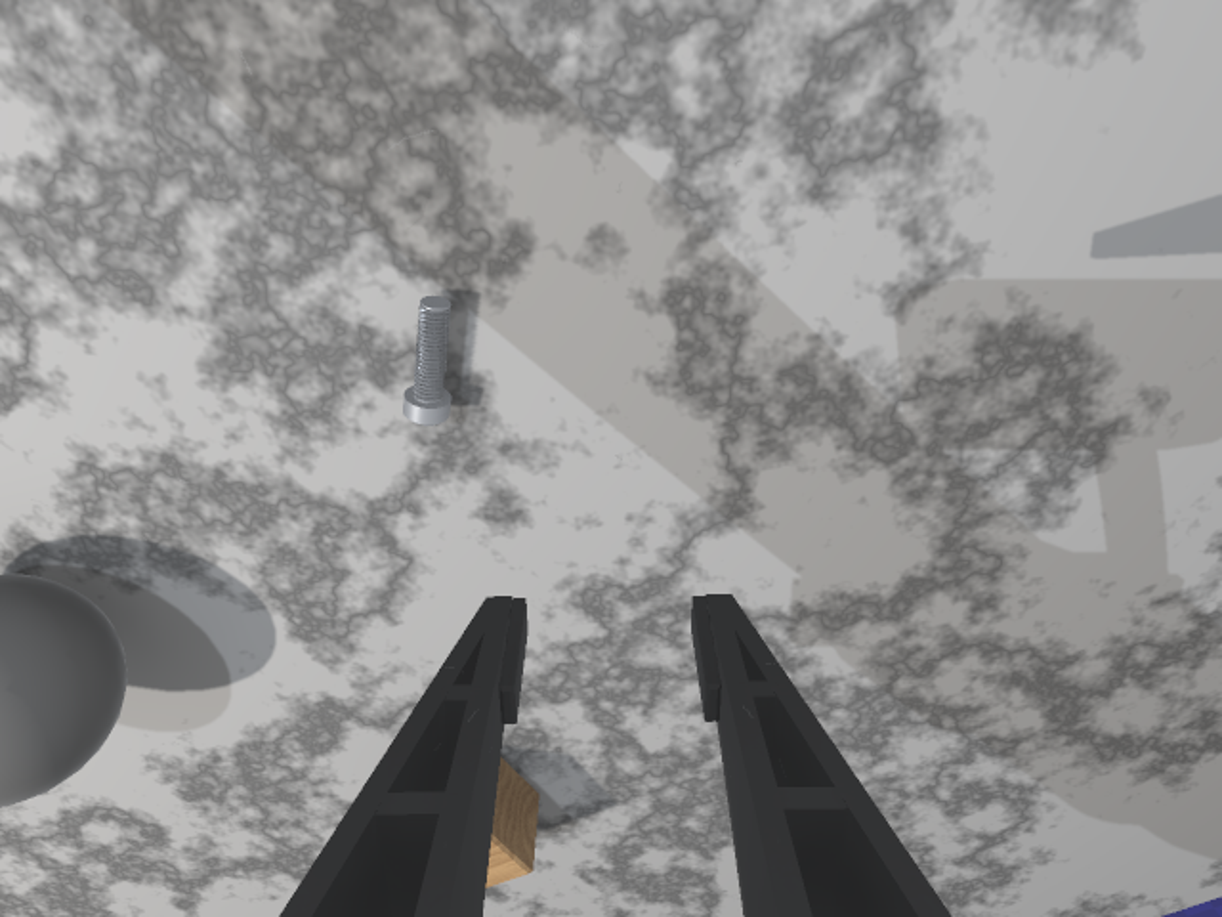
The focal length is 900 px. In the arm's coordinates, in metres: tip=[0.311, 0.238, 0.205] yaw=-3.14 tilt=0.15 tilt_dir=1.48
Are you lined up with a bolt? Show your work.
Bolt: pixel (430, 365)
Spot straight below the gripper: (612, 260)
Gap right in the picture ~ -0.047 m
Gap up in the picture ~ -0.025 m
Picture right, in the arm's axes = (cos(yaw), sin(yaw)) = (cos(-3.14), sin(-3.14)) = (-1.000, -0.002)
Picture up, in the arm's axes = (-sin(yaw), cos(yaw)) = (0.002, -1.000)
Move = gap right * picture right + gap up * picture up = -0.047 * (-1.000, -0.002) + (-0.025) * (0.002, -1.000) = (0.047, 0.025) m
Goal = tip + move = (0.311, 0.238) + (0.047, 0.025) = (0.358, 0.263) m
Distance to move = sqrt(0.047**2 + 0.025**2) = 0.053 m
Lined up (within 0.02 m)? 0.053 >= 0.02, so no
